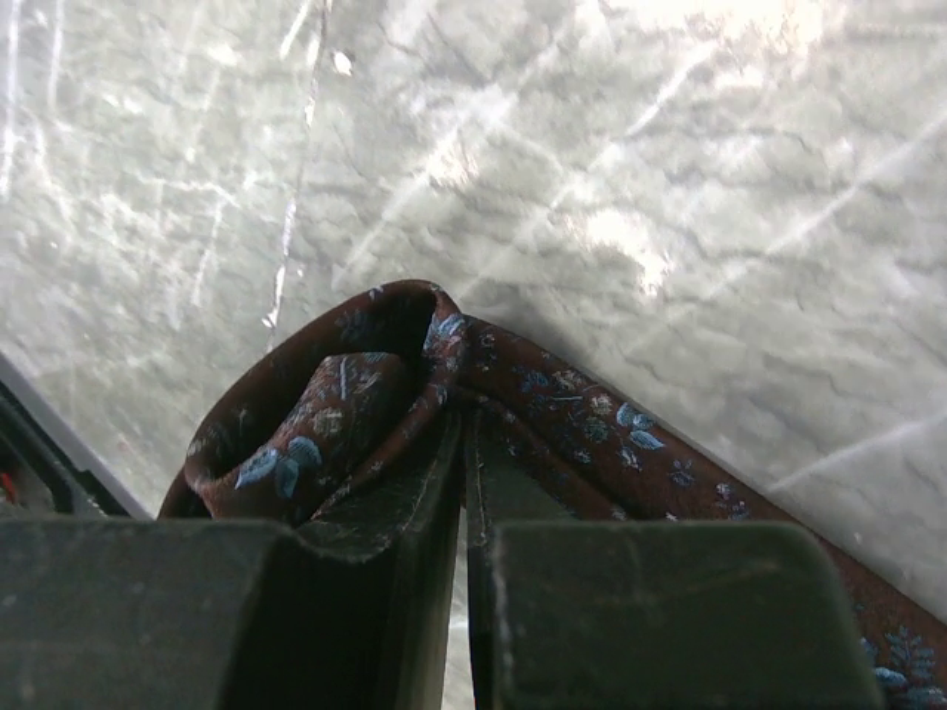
1. How far does the fabric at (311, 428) lie from the point of view of this shot?
[A] 79 mm
[B] 56 mm
[C] 40 mm
[D] 110 mm
D
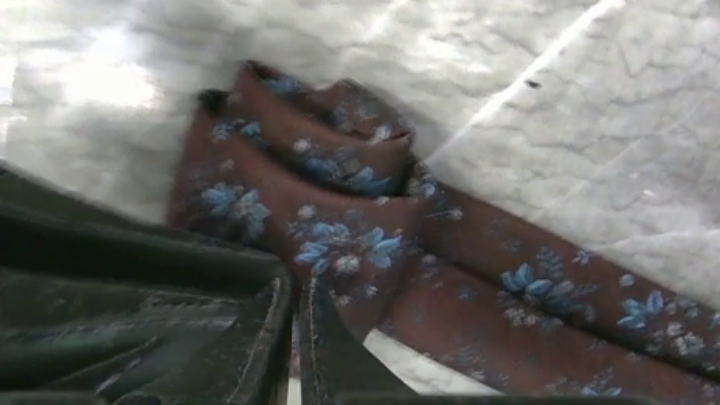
2. How far does the fabric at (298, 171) lie from the point of view of this shot?
[A] 47 mm
[B] 153 mm
[C] 104 mm
[D] 70 mm
B
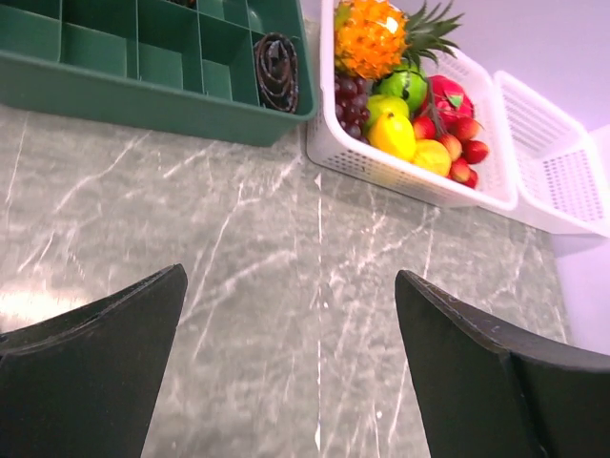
3. How far does the tray at (166, 66) lie from the point of view of this shot?
[A] 797 mm
[B] 1520 mm
[C] 418 mm
C
